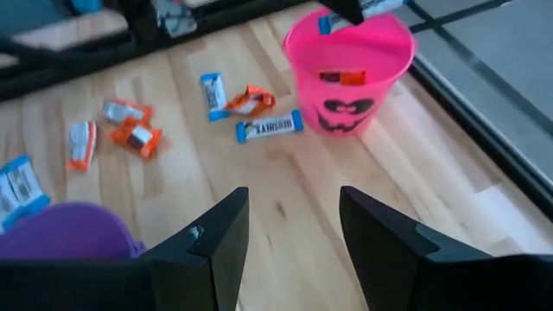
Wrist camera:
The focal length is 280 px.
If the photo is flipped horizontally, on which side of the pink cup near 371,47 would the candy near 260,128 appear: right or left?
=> Right.
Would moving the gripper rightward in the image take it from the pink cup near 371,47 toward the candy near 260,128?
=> No.
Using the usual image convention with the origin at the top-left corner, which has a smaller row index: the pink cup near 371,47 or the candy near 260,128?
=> The pink cup.
